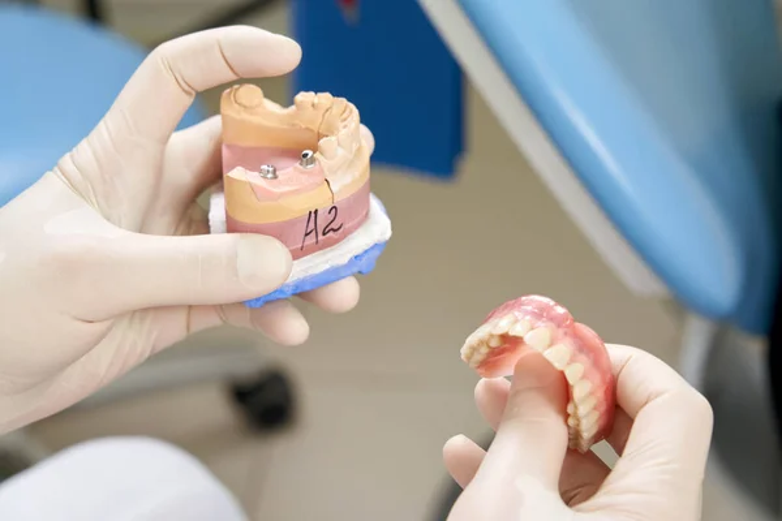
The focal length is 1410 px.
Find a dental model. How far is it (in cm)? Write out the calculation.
Position in the image: (299, 184)
Opposite edges: (246, 85), (348, 275)
Apparent size = √((348 - 246)² + (275 - 85)²) = 216 px
Actual size ≈ 7.4 cm
Depth = focal length × actual size / apparent size = 1410 × 7.4 / 216 = 48.3 cm
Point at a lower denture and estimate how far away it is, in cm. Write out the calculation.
Position in the image: (558, 352)
Opposite edges: (492, 311), (613, 412)
Apparent size = √((613 - 492)² + (412 - 311)²) = 158 px
Actual size ≈ 4.8 cm
Depth = focal length × actual size / apparent size = 1410 × 4.8 / 158 = 42.8 cm
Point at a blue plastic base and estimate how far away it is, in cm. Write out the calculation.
Position in the image: (323, 276)
Opposite edges: (248, 306), (385, 248)
Apparent size = √((385 - 248)² + (306 - 248)²) = 149 px
Actual size ≈ 5.2 cm
Depth = focal length × actual size / apparent size = 1410 × 5.2 / 149 = 49.2 cm
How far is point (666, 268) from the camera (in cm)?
58.4
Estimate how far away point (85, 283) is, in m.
0.468
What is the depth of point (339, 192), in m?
0.473
